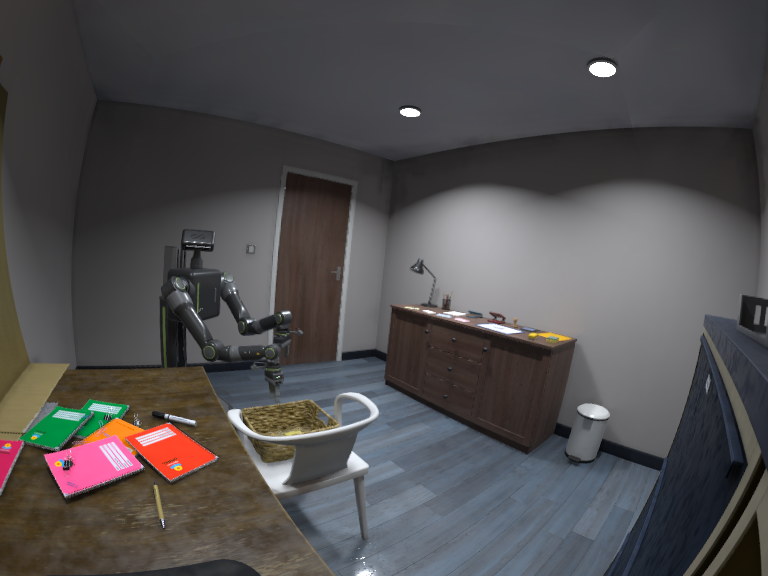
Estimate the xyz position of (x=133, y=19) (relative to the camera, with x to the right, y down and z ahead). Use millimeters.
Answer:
(-1333, -1428, 1035)

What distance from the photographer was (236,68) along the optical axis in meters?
1.78

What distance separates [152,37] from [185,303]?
5.199ft

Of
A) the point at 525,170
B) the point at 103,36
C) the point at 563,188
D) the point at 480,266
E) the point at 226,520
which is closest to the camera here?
the point at 226,520

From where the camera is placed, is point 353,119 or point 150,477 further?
point 353,119

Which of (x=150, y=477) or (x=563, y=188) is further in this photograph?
(x=563, y=188)

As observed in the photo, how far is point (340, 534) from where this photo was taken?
123.8 cm

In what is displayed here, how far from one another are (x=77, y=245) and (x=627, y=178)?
4.33 meters

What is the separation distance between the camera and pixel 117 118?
2.01 meters

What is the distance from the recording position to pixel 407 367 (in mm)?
2968

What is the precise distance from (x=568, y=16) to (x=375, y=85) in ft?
4.51

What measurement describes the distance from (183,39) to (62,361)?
7.674 feet

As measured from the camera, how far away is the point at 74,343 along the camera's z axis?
2.03m

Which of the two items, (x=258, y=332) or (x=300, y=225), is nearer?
(x=258, y=332)

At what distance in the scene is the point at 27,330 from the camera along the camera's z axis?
1.06 metres

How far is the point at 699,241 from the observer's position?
1.52 meters

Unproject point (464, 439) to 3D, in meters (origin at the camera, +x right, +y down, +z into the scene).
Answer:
(0.583, 1.097, 2.240)

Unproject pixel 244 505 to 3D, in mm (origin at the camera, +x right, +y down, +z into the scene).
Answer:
(-270, 421, 524)

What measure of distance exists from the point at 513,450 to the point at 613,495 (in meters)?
0.80

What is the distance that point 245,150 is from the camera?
2831 millimetres

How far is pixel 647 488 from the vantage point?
142.9cm

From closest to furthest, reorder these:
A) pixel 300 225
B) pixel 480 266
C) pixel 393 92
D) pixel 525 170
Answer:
pixel 393 92
pixel 525 170
pixel 480 266
pixel 300 225

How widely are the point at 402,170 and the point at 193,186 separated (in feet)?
7.62
